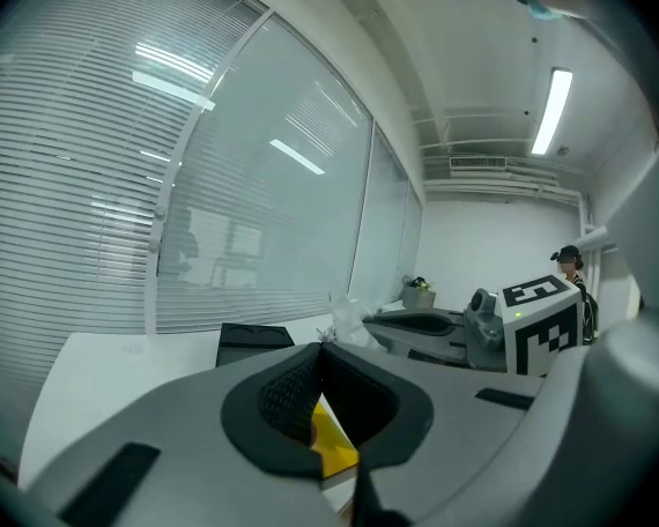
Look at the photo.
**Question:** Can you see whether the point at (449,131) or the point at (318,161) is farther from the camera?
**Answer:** point at (449,131)

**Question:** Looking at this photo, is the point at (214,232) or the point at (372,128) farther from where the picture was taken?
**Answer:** point at (372,128)

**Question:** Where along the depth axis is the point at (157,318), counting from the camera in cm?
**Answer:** 37.4

